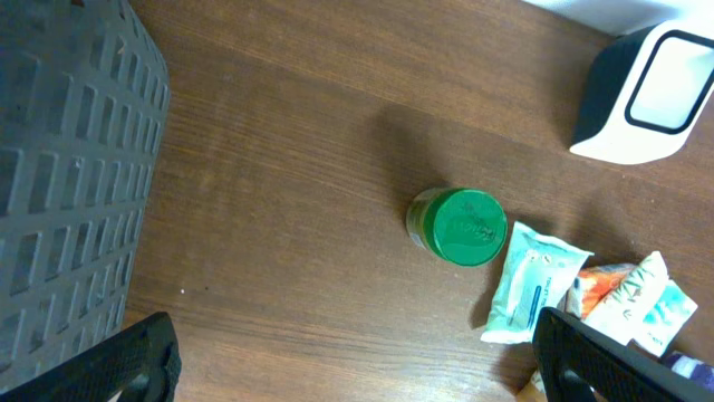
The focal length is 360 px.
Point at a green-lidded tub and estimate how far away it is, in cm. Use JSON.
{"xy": [457, 223], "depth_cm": 29.6}
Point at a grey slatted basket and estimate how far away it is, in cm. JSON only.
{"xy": [83, 65], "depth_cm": 17.5}
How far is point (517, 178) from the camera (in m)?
0.40
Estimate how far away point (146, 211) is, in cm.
34.0
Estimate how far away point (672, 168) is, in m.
0.43
